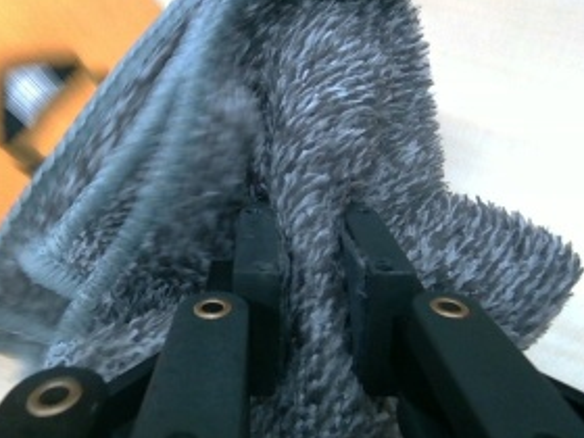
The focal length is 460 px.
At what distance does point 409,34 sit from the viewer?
0.140m

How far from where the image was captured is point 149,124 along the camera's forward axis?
0.104 meters

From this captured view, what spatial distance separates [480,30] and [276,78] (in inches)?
6.29

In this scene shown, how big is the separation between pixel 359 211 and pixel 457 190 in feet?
0.324

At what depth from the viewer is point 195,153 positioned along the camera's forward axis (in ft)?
0.352

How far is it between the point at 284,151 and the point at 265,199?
13 mm

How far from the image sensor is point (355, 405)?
8.5cm

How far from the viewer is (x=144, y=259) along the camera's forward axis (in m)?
0.109

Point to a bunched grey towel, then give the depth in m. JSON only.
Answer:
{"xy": [313, 90], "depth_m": 0.119}

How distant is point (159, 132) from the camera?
0.104 meters

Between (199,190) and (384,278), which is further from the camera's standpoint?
(199,190)

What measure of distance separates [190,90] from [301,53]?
36 mm

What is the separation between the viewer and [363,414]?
0.085 metres

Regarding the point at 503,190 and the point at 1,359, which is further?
the point at 503,190

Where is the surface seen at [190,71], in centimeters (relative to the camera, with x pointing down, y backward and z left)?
(-3.5, -10.5, 2.4)

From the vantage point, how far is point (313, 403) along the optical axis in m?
0.084

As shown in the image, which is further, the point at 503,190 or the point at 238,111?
the point at 503,190

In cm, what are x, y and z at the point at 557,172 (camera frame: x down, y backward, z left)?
(-2.0, -19.4, -11.0)
